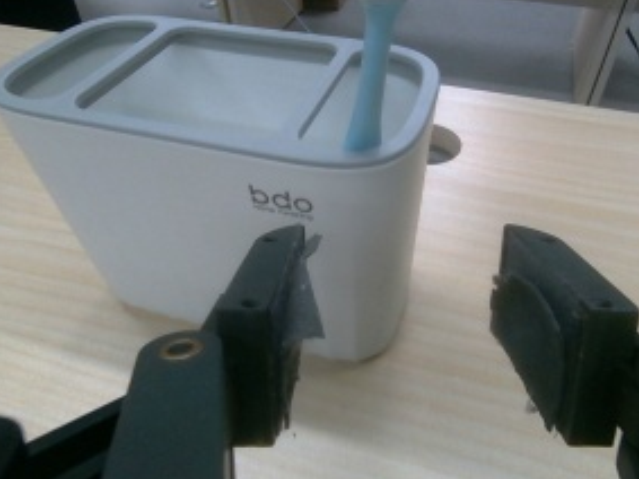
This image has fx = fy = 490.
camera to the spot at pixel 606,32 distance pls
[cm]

138.2 cm

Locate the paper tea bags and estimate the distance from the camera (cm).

not in the image

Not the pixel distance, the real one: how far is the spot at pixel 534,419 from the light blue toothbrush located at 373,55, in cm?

15.8 cm

